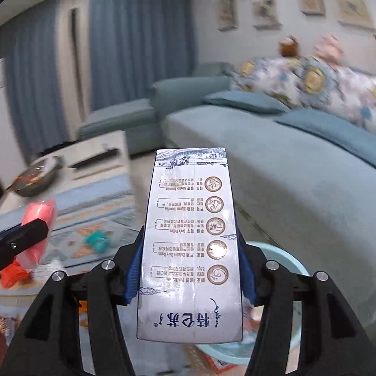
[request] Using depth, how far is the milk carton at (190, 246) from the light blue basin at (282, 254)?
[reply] 34.1 cm
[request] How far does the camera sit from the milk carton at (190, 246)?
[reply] 9.4 cm
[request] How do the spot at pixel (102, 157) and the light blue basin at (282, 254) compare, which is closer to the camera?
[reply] the light blue basin at (282, 254)
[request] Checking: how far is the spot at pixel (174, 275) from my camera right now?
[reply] 8.5 cm
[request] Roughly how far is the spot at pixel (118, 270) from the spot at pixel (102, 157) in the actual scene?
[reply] 65.3 cm
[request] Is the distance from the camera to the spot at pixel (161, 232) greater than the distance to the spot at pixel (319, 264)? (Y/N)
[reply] N
